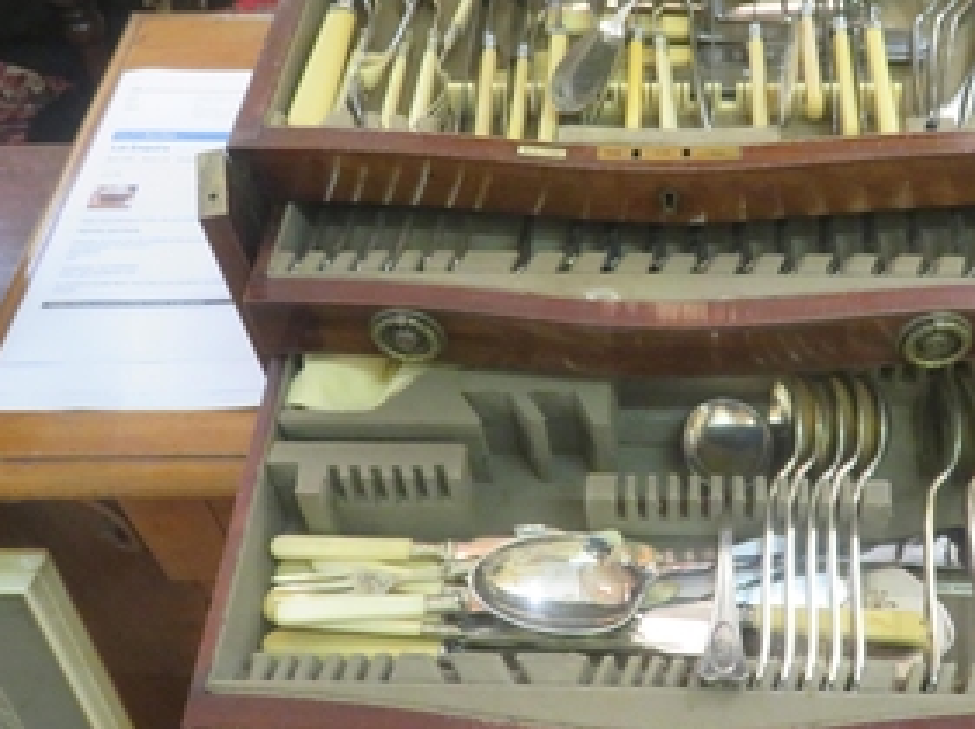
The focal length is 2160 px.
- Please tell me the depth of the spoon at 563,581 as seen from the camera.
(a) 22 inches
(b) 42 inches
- b
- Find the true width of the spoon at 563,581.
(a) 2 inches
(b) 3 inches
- a
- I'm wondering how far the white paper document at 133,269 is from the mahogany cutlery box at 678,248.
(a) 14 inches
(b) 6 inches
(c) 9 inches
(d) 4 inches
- a
